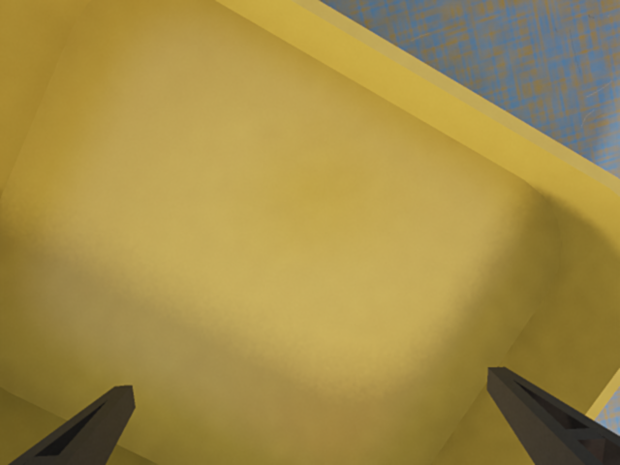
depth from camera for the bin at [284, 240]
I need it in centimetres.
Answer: 24.0 cm
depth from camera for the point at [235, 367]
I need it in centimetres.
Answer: 25.4 cm
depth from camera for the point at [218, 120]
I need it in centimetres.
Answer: 22.9 cm
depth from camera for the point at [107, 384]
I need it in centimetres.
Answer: 25.7 cm
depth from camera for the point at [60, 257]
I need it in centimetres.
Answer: 24.3 cm
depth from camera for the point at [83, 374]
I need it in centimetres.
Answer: 25.6 cm
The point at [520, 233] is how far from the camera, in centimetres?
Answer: 23.8 cm
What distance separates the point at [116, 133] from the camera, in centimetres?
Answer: 23.1 cm
